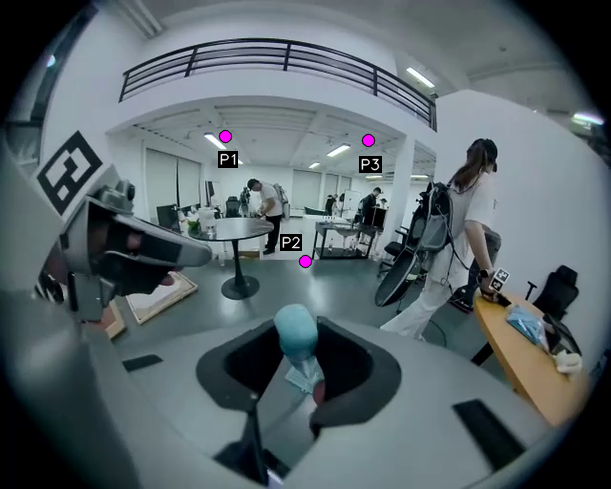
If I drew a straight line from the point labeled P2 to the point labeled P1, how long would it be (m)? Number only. 3.72
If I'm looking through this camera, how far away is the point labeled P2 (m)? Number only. 2.29
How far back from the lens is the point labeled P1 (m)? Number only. 2.92
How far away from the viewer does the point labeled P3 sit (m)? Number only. 2.95
